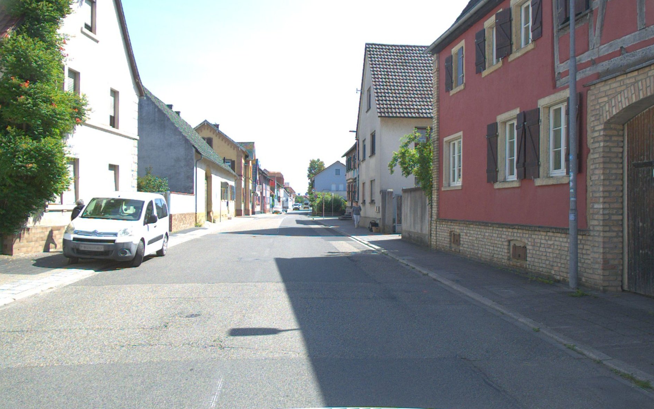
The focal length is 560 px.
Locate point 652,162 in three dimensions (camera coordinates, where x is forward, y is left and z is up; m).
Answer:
(8.58, -5.01, 0.62)

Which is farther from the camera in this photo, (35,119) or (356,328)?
(35,119)

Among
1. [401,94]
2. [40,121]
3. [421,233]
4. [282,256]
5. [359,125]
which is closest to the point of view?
[40,121]

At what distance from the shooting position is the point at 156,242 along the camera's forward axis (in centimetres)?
1530

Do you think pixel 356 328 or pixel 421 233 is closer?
pixel 356 328

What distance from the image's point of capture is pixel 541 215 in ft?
37.8

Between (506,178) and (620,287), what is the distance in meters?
4.73

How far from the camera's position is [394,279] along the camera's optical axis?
11631 mm

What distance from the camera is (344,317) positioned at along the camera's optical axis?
7.64m

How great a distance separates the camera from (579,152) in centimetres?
992

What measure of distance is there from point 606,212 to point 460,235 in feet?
22.9

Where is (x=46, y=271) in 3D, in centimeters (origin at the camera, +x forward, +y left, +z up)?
(1238, 616, -139)

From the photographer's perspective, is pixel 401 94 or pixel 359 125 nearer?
pixel 401 94

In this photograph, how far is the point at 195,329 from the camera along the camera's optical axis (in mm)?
6773

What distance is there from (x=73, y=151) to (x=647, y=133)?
15.8 m

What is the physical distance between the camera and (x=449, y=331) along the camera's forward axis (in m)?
6.76

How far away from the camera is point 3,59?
1439 cm

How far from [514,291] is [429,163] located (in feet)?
30.1

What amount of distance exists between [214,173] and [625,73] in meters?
38.5

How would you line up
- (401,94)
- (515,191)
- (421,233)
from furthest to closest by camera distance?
1. (401,94)
2. (421,233)
3. (515,191)

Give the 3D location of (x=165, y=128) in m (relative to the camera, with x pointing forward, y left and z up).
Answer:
(35.15, 10.10, 4.50)

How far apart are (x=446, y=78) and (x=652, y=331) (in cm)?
1198

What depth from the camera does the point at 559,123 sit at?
450 inches
